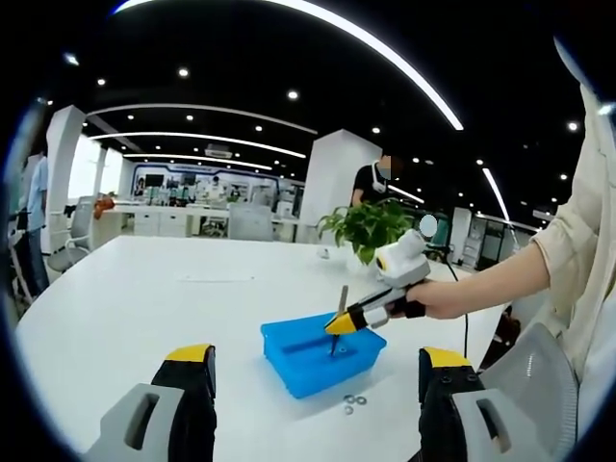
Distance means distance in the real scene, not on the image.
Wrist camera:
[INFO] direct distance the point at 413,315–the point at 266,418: 0.25 m
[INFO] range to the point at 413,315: 0.28 m
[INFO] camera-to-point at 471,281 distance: 0.22 m
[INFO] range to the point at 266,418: 0.17 m
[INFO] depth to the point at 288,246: 1.15 m
